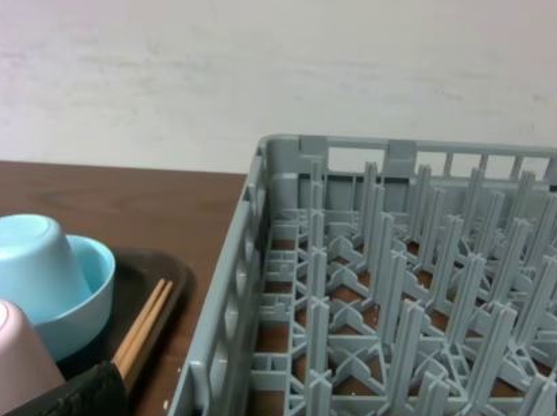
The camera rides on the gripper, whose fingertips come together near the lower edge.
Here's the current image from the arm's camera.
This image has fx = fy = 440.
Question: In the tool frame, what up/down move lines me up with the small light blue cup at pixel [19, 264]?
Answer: down 53 millimeters

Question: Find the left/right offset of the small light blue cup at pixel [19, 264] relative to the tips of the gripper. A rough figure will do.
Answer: left 193 millimeters

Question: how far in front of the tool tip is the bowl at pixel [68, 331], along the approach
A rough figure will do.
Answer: around 161 millimeters

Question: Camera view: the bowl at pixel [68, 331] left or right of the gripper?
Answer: left

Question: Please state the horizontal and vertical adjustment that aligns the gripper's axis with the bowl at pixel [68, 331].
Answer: left 174 millimeters, down 102 millimeters

